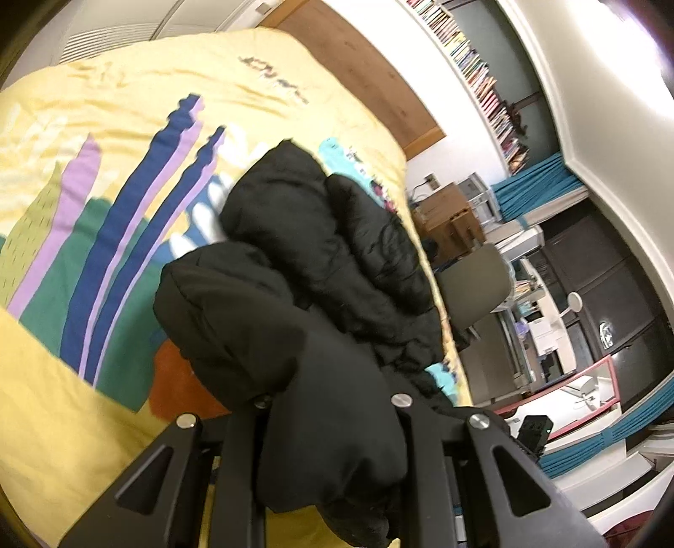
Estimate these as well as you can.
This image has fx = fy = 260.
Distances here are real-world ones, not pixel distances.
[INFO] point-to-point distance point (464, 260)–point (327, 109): 119 cm
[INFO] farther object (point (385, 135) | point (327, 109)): point (385, 135)
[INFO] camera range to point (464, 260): 147 cm
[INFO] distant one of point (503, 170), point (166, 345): point (503, 170)
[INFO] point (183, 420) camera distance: 7 cm
